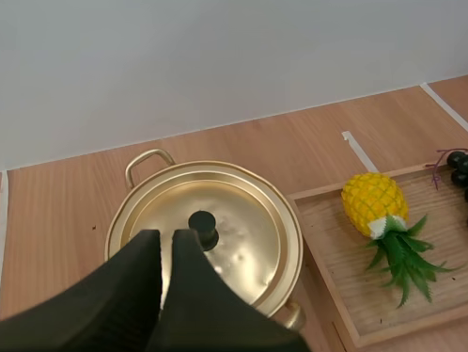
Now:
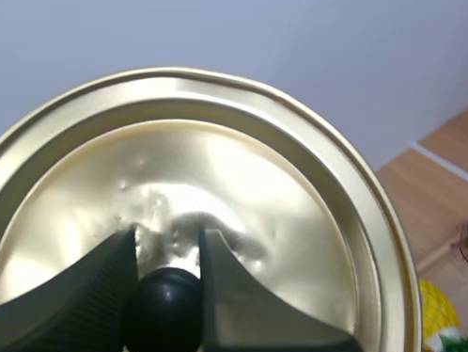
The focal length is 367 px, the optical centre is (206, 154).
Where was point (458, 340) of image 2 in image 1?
[401, 227]
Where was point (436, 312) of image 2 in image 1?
[391, 201]
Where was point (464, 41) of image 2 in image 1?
out of view
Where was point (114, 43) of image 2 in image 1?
out of view
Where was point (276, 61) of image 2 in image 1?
out of view
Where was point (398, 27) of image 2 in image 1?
out of view
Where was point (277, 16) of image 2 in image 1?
out of view
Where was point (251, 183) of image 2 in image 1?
out of view
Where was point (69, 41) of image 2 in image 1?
out of view
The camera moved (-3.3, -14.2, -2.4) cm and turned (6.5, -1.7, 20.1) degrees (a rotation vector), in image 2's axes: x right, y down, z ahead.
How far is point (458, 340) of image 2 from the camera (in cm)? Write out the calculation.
Same point in image 1: (401, 227)
Lens distortion: small
Corrected for the turn = (401, 227) rotated by (-6.5, 1.7, -20.1) degrees = (440, 195)
Shift in y = 195 − 340 = -145 px
Pixels from centre = 195 − 154 = 41 px
Depth = (focal length × move down − pixels from centre × move ahead) ÷ shift = (367 × (-14.2) − 41 × (-2.4)) ÷ (-145) = (-5211.4 − (-98.4)) ÷ (-145) = -5113 ÷ (-145) = 35.3 cm
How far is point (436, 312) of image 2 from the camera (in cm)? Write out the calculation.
Same point in image 1: (391, 201)
Lens distortion: small
Corrected for the turn = (391, 201) rotated by (-6.5, 1.7, -20.1) degrees = (419, 173)
Shift in y = 173 − 312 = -139 px
Pixels from centre = 173 − 154 = 19 px
Depth = (focal length × move down − pixels from centre × move ahead) ÷ shift = (367 × (-14.2) − 19 × (-2.4)) ÷ (-139) = (-5211.4 − (-45.6)) ÷ (-139) = -5165.8 ÷ (-139) = 37.2 cm
